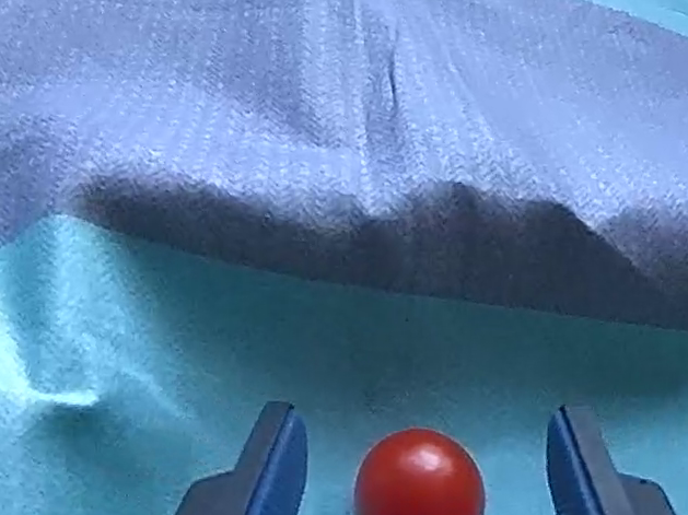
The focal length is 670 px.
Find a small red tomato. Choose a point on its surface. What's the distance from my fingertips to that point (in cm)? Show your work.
Where the fingertips would meet: at (435, 429), depth ≈ 13.1 cm
Small red tomato: at (420, 488), depth ≈ 12.9 cm
Forward = object depth - fingertip depth = 12.9 - 13.1 = -0.2 cm
Right of the fingertips ≈ -0.3 cm
Down from the fingertips ≈ 1.2 cm
Total distance = √(forward² + right² + down²) = √((-0.2)² + (-0.3)² + 1.2²) = 1.3 cm
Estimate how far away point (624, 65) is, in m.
0.25
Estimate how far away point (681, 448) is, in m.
0.18
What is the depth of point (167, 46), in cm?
18.1
